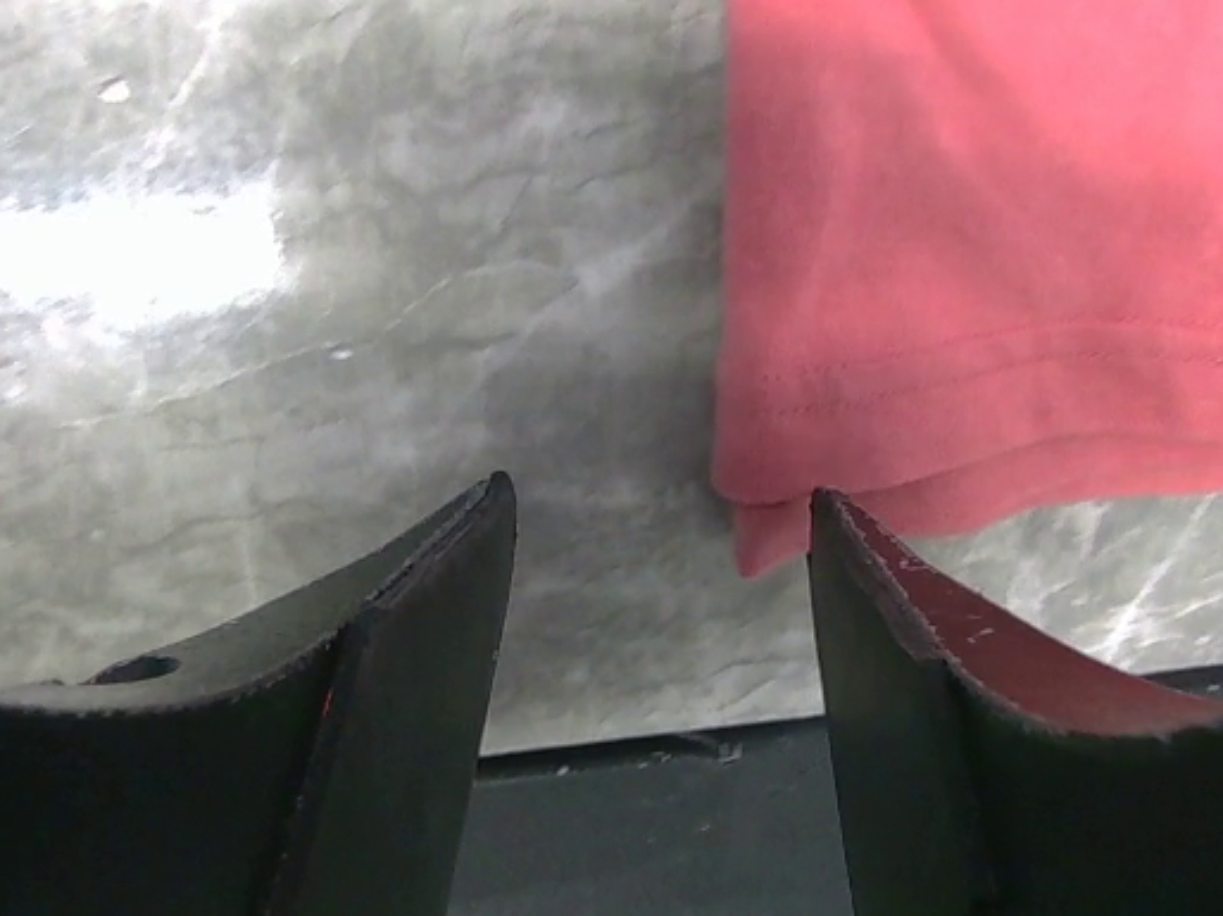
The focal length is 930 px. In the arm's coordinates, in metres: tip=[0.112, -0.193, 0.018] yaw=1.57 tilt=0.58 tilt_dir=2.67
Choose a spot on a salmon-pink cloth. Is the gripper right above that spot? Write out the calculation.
Salmon-pink cloth: at (1093, 205)
Going straight down, the gripper lands at: (643, 477)
Error right in the picture ≈ 0.076 m
Error up in the picture ≈ 0.044 m
Picture right, in the arm's axes = (cos(yaw), sin(yaw)) = (cos(1.57), sin(1.57)) = (0.001, 1.000)
Picture up, in the arm's axes = (-sin(yaw), cos(yaw)) = (-1.000, 0.001)
Move = error right × picture right + error up × picture up = 0.076 × (0.001, 1.000) + 0.044 × (-1.000, 0.001) = (-0.044, 0.076) m
New position = tip + move = (0.112, -0.193) + (-0.044, 0.076) = (0.068, -0.117) m
Length of the move = √((-0.044)² + 0.076²) = 0.088 m
Lined up (within 0.02 m)? 0.088 ≥ 0.02, so no
